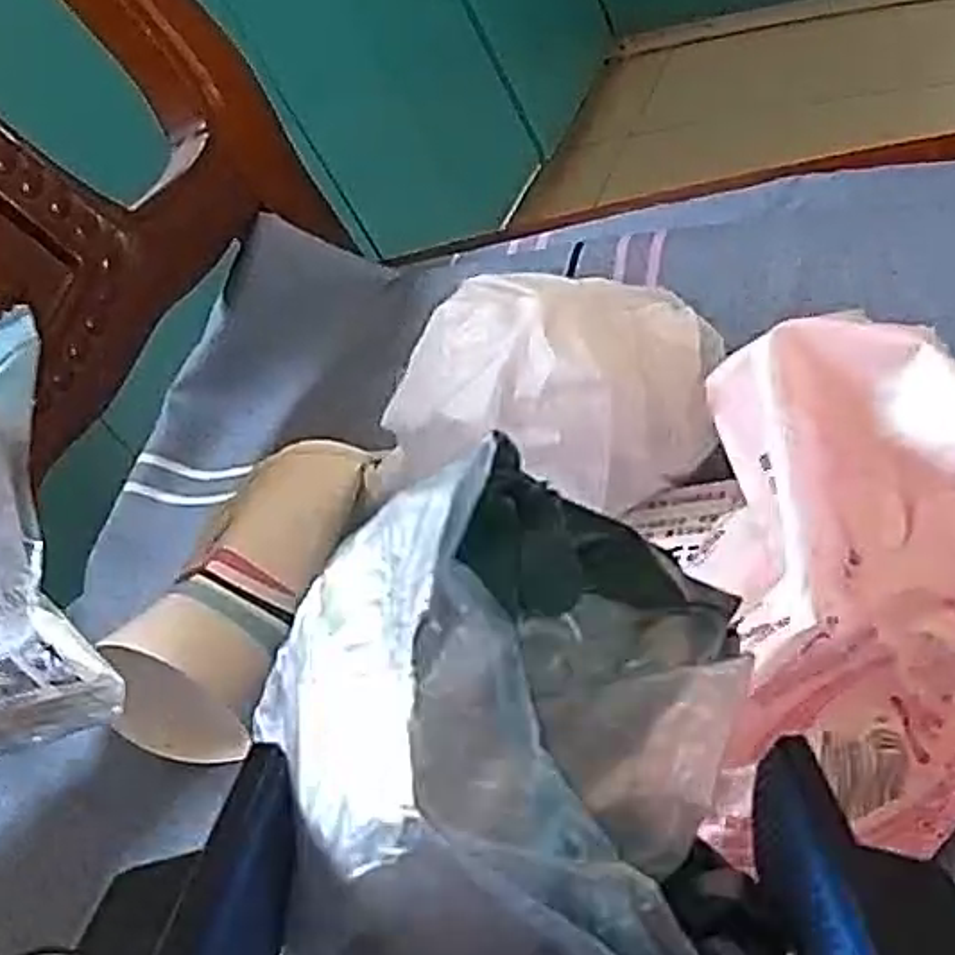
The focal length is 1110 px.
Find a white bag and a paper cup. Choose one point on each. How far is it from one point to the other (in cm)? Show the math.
White bag: at (588, 373), depth ≈ 24.1 cm
Paper cup: at (190, 656), depth ≈ 27.0 cm
Offset in the image plane ≈ 12.1 cm
Depth offset = 27.0 − 24.1 = 2.9 cm
Distance = √(offset in the image plane² + depth offset²) = √(12.1² + 2.9²) = 12.4 cm
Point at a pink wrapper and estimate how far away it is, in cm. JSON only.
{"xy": [887, 550], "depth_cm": 19.5}
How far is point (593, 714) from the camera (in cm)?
11.9
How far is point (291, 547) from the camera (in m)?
0.293
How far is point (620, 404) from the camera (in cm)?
24.4
